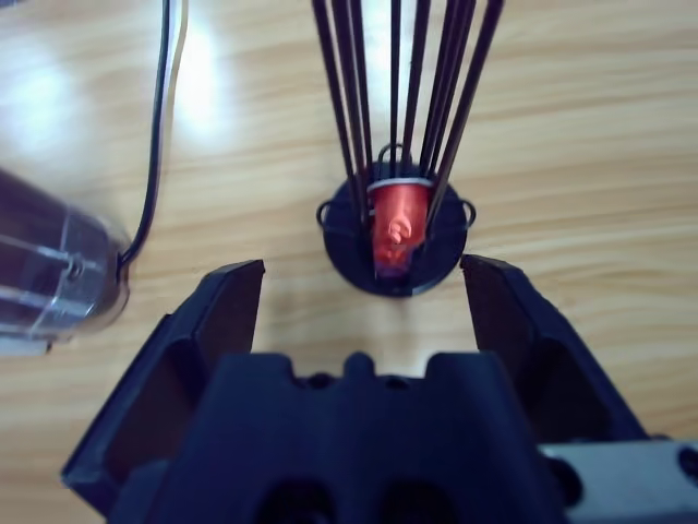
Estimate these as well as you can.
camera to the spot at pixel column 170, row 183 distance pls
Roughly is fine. approximately 28 centimeters
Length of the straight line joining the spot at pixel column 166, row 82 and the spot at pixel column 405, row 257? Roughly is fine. approximately 30 centimeters
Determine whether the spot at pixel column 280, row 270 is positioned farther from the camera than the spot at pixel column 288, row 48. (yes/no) no
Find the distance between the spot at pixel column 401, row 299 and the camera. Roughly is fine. approximately 24 centimeters
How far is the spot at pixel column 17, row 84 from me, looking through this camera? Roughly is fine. approximately 32 centimeters
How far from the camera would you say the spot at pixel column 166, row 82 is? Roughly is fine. approximately 30 centimeters
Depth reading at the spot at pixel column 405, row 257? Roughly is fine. approximately 18 centimeters
